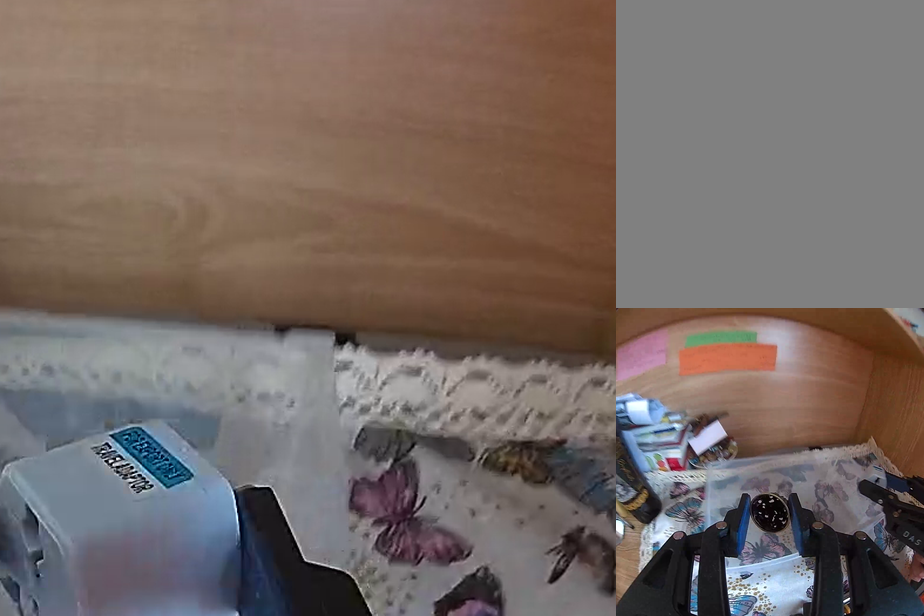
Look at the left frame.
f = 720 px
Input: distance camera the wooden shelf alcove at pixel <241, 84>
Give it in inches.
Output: Roughly 12.9in from the viewpoint.
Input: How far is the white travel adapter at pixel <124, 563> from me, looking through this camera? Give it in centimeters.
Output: 9.4cm from the camera.
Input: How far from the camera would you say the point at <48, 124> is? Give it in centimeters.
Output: Looks like 33.1cm.
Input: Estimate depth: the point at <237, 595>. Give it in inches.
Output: Estimated at 4.3in.
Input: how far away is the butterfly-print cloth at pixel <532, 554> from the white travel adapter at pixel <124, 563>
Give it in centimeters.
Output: ~20.9cm
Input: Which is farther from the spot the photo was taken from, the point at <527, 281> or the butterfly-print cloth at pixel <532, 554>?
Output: The point at <527, 281>.
